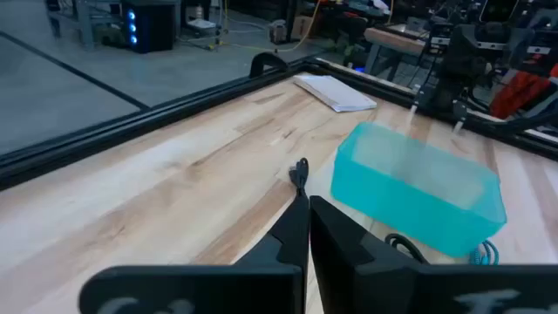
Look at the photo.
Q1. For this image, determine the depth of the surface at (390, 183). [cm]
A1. 30.9 cm from the camera.

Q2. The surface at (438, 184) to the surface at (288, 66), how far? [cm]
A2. 46.9 cm or so.

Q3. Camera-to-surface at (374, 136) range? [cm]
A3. That's 42.0 cm.

